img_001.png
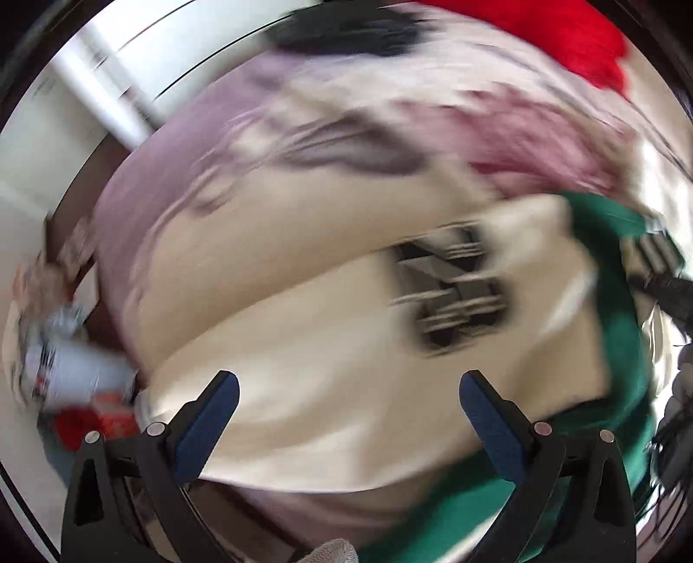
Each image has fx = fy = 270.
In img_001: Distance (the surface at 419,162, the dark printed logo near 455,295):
15.6 cm.
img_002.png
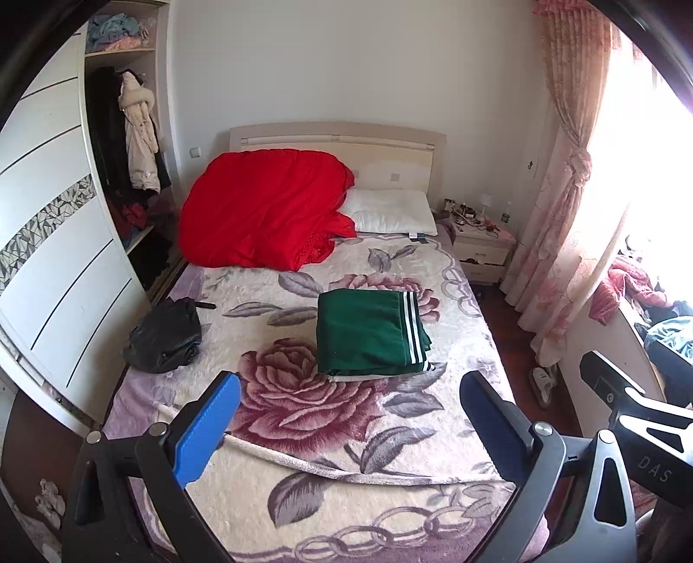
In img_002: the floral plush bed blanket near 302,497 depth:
46.1 cm.
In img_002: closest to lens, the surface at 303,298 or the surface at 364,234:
The surface at 303,298.
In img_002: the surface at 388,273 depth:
109.9 cm.
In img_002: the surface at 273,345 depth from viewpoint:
79.1 cm.
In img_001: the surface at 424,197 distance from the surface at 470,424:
21.1 cm.
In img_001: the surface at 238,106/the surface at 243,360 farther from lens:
The surface at 238,106.
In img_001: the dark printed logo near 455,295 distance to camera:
20.6 cm.
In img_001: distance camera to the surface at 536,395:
17.4 cm.
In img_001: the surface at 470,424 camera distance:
17.9 cm.
